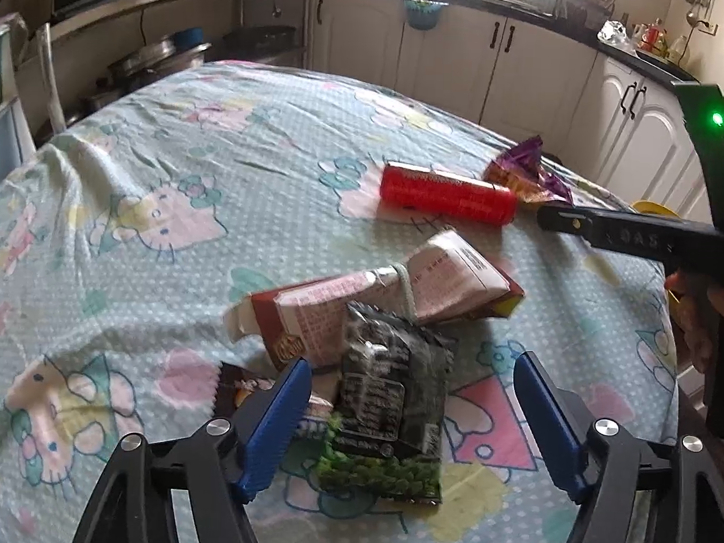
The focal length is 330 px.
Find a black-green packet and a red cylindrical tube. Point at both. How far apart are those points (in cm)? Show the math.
Black-green packet: pixel (383, 438), depth: about 10.2 cm
Red cylindrical tube: pixel (407, 185), depth: about 20.7 cm
Gap across the image: about 11.5 cm
Depth gap = 20.7 - 10.2 = 10.5 cm
Distance = sqrt(gap across the image^2 + depth gap^2) = sqrt(11.5^2 + 10.5^2) = 15.6 cm
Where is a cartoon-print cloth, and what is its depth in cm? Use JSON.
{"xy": [222, 182], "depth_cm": 21.2}
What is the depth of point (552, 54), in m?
1.039
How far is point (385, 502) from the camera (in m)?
0.108
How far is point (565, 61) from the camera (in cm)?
104.2
